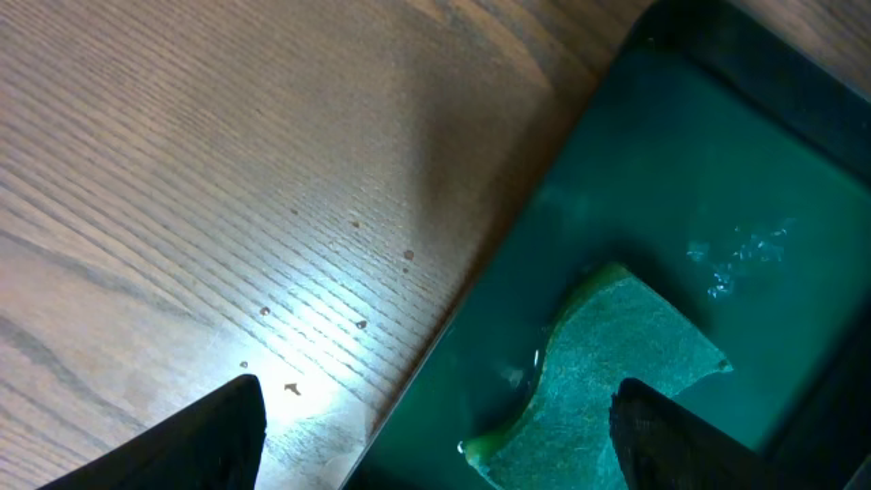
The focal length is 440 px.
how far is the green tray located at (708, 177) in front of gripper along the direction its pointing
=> approximately 13.8 centimetres
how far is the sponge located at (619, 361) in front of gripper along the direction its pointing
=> approximately 8.3 centimetres
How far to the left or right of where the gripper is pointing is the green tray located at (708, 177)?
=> 13.3 centimetres right
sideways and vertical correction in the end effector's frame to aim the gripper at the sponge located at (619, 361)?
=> 8.2 centimetres right; 6.1 centimetres down
